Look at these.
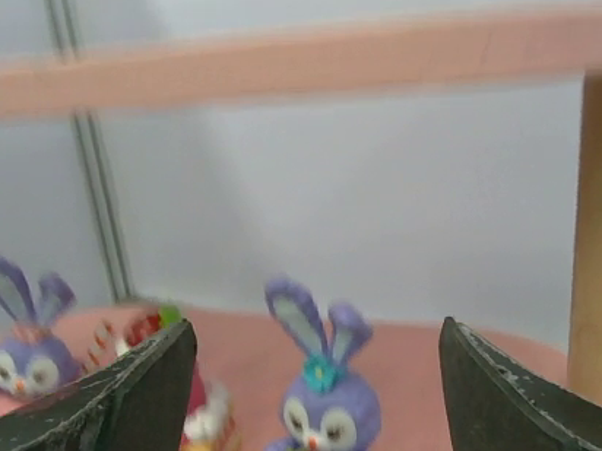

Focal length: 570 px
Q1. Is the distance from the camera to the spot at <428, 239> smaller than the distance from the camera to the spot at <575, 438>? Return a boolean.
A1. false

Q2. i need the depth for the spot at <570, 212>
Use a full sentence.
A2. The range from the camera to the spot at <570, 212> is 60.6 cm.

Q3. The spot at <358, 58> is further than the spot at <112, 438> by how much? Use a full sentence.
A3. The spot at <358, 58> sits deeper in the scene than the spot at <112, 438>, by 4.9 cm.

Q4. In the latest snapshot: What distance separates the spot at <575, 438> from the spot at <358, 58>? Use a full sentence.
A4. The 3D distance between the spot at <575, 438> and the spot at <358, 58> comes to 9.9 cm.

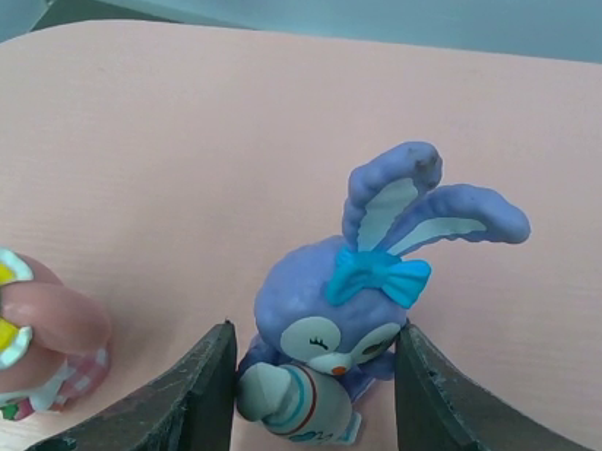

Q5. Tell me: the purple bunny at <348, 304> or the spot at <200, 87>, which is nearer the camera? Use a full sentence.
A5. Between the purple bunny at <348, 304> and the spot at <200, 87>, the one more in the foreground is the purple bunny at <348, 304>.

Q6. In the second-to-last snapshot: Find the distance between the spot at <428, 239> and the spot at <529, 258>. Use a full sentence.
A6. The vector from the spot at <428, 239> to the spot at <529, 258> has a length of 12.3 cm.

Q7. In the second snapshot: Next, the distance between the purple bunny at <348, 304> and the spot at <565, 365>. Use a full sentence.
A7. The purple bunny at <348, 304> and the spot at <565, 365> sit about 8.8 cm from each other.

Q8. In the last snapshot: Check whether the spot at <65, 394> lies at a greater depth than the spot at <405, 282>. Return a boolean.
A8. true

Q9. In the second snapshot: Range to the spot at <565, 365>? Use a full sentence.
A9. The camera sees the spot at <565, 365> at a depth of 16.7 cm.

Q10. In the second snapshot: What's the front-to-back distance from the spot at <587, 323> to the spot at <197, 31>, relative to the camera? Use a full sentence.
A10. The spot at <197, 31> is more remote from the camera than the spot at <587, 323> by 7.2 cm.

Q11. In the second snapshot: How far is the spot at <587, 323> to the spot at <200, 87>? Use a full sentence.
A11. The distance of the spot at <587, 323> from the spot at <200, 87> is about 16.5 cm.

